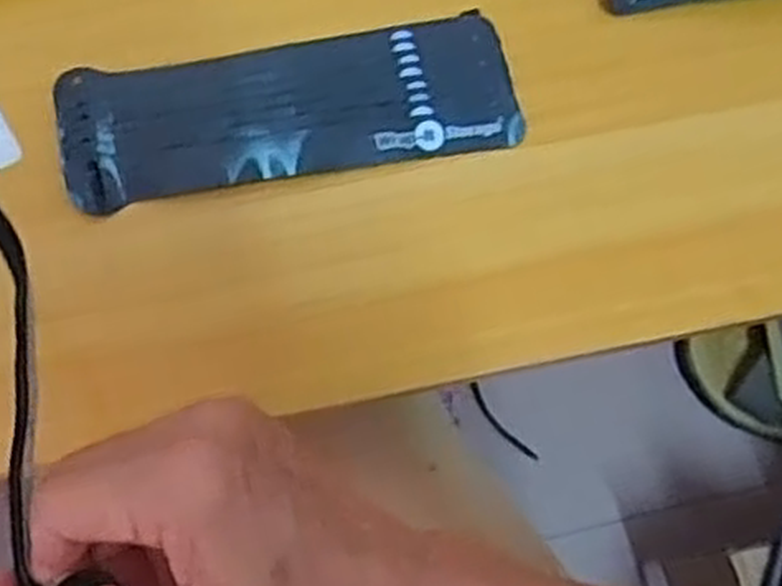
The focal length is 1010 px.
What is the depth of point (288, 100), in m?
0.438
